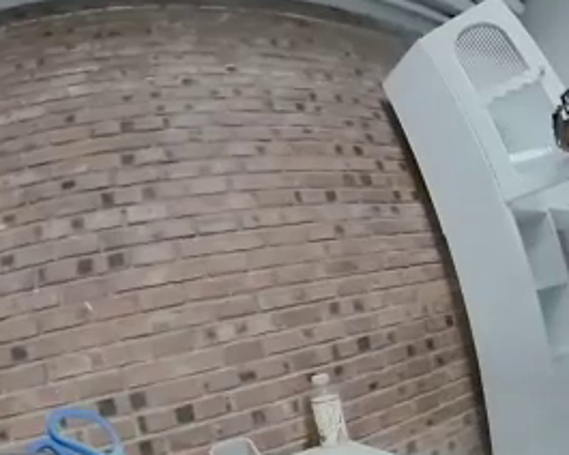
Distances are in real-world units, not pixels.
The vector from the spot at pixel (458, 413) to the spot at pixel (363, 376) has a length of 41.7 cm.
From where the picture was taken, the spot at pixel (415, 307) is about 100.7 cm away.
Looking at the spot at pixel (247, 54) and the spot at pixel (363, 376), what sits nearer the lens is the spot at pixel (363, 376).
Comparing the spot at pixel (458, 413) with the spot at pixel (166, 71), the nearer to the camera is the spot at pixel (458, 413).
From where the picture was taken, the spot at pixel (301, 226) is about 97.6 cm away.
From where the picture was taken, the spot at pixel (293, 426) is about 71.3 cm away.
